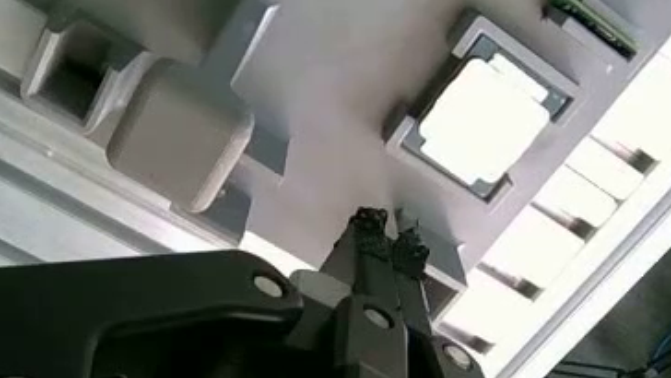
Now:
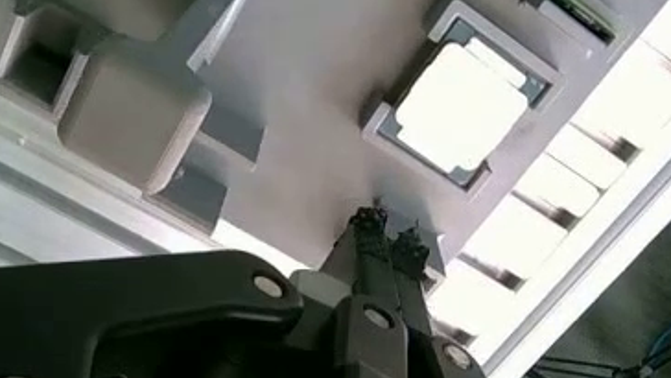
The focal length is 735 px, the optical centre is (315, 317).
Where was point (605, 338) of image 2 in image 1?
[611, 341]
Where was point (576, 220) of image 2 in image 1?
[593, 230]
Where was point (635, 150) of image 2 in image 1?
[652, 162]
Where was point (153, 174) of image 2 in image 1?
[198, 195]
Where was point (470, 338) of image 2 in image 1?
[488, 346]
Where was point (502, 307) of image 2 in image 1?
[520, 315]
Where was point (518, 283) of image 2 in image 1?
[536, 291]
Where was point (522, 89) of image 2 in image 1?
[544, 103]
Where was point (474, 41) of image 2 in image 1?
[497, 56]
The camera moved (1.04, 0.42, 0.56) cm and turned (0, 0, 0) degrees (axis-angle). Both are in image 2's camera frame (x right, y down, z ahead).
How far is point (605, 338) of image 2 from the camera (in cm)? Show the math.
Match in image 1: (611, 341)
Lens distortion: small
Corrected for the turn = (611, 341) rotated by (0, 0, 0) degrees = (611, 341)
Parallax in x = 611 - 605 = 6 px, too small to triangulate
Depth: about 140.2 cm
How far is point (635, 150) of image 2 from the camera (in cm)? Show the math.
Match in image 1: (652, 162)
Lens distortion: small
Corrected for the turn = (652, 162) rotated by (0, 0, 0) degrees = (652, 162)
Parallax in x = 652 - 635 = 17 px
Pixels from centre = 652 - 315 = 337 px
Depth = (focal length * move right - pixels from centre * move ahead) / parallax = (735 * 1.04 - 337 * 0.56) / 17 = (764.4 - 188.72) / 17 = 575.68 / 17 = 33.9 cm
